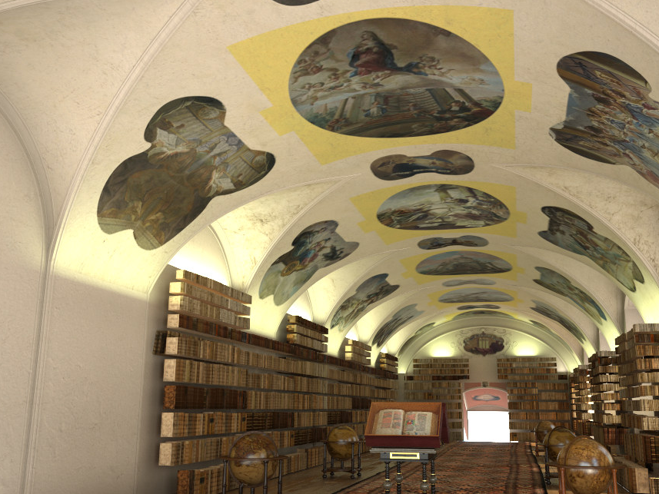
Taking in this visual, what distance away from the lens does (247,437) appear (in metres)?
12.5

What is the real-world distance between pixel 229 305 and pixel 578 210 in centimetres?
888

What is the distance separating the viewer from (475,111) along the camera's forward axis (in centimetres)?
1286

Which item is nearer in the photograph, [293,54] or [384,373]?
[293,54]

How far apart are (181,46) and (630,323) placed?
18.8 meters

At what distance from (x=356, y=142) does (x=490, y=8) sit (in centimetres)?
552

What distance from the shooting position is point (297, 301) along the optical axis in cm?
2446

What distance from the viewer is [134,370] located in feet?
45.1

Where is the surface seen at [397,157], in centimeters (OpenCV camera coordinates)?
(155, -204, 1563)

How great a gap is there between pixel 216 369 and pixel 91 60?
833cm

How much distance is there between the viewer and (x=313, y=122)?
13332 mm

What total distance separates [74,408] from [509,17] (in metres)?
9.45

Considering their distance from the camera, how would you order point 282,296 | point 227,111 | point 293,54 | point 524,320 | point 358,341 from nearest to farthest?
point 293,54 → point 227,111 → point 282,296 → point 358,341 → point 524,320

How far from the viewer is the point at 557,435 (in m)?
17.1

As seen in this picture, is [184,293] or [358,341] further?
[358,341]

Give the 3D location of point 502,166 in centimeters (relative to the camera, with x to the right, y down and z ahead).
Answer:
(395, -184, 1549)

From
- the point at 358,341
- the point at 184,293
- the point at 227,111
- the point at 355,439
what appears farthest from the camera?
the point at 358,341

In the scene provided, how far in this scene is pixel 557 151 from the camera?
13.6 m

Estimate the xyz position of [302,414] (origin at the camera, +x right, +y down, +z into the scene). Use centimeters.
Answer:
(-88, 547, 2221)

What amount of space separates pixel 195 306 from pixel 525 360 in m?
29.0

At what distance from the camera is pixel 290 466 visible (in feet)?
64.1

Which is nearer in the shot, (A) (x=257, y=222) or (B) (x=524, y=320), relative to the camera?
(A) (x=257, y=222)

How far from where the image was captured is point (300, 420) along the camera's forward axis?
22.0 meters
